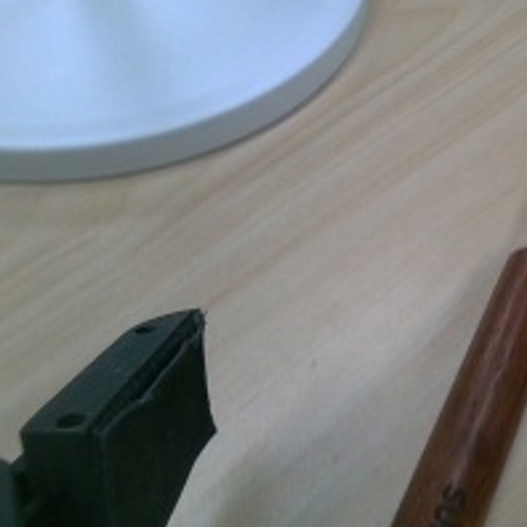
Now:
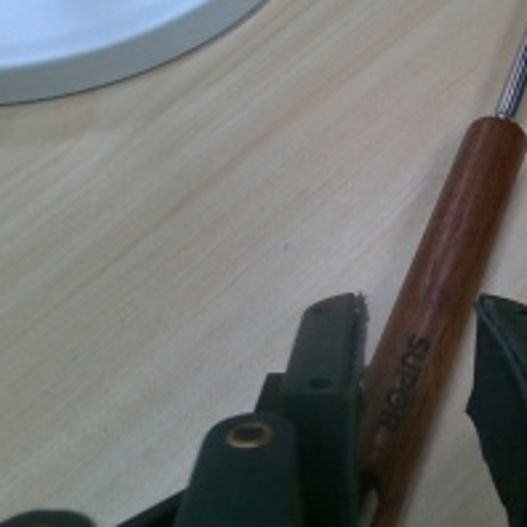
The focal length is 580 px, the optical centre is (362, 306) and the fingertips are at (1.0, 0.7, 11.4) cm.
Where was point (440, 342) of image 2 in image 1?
[476, 495]
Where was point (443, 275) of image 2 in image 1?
[481, 418]
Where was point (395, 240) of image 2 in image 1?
[428, 365]
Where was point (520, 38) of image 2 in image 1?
out of view
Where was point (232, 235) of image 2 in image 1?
[259, 345]
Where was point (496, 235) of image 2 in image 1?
out of view
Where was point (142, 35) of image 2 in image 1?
[187, 126]
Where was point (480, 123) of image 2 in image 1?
[523, 253]
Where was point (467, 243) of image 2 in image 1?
[507, 385]
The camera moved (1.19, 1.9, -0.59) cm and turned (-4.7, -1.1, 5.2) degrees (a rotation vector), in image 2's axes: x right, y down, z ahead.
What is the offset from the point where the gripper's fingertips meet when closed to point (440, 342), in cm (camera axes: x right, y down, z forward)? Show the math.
In image 1: (476, 495)
Lens distortion: small
With the camera's turn undone = (476, 495) rotated by (4.7, 1.1, -5.2) degrees = (499, 433)
Parallax in y = 433 − 342 = 91 px
Pixels from centre = 433 − 306 = 127 px
Depth = (focal length × move down − pixels from centre × move ahead) ÷ parallax = (580 × 1.9 − 127 × (-0.59)) ÷ 91 = (1102 − (-74.93)) ÷ 91 = 1176.93 ÷ 91 = 12.9 cm
Right of the camera = (x − centre x) × depth ÷ focal length = (440 − 362) × 12.9 ÷ 580 = 1.7 cm
Down from the camera = (y − centre y) × depth ÷ focal length = (342 − 306) × 12.9 ÷ 580 = 0.8 cm
Offset = (right, down, depth) − fingertips = (1.7, 0.8, 12.9) − (1.0, 0.7, 11.4) = (0.7, 0.1, 1.5) cm
Would closing now pinch that exact spot? maybe
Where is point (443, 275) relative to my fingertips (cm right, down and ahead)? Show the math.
In image 1: (481, 418)
Lens distortion: small
With the camera's turn undone = (481, 418) rotated by (4.7, 1.1, -5.2) degrees = (499, 358)
Parallax in y = 358 − 275 = 83 px
Pixels from centre = 358 − 306 = 52 px
Depth = (focal length × move down − pixels from centre × move ahead) ÷ parallax = (580 × 1.9 − 52 × (-0.59)) ÷ 83 = (1102 − (-30.68)) ÷ 83 = 1132.68 ÷ 83 = 13.6 cm
Right of the camera = (x − centre x) × depth ÷ focal length = (443 − 362) × 13.6 ÷ 580 = 1.9 cm
Down from the camera = (y − centre y) × depth ÷ focal length = (275 − 306) × 13.6 ÷ 580 = -0.7 cm
Offset = (right, down, depth) − fingertips = (1.9, -0.7, 13.6) − (1.0, 0.7, 11.4) = (0.9, -1.4, 2.2) cm
Would closing now pinch that exact spot? no
